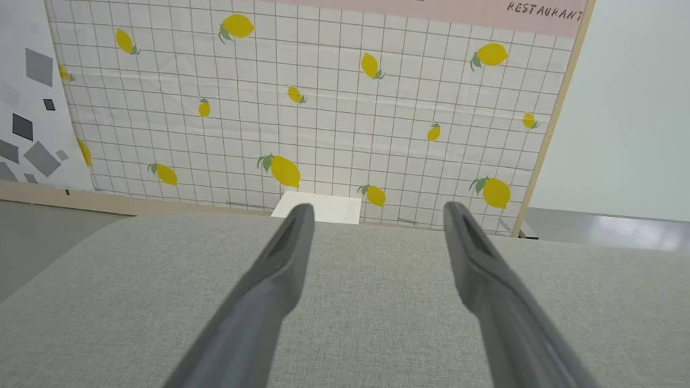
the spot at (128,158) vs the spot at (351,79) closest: the spot at (351,79)
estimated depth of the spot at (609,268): 35.9 centimeters
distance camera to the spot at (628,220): 109.6 centimeters
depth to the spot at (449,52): 74.4 centimeters
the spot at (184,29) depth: 76.6 centimeters
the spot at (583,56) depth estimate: 86.1 centimeters
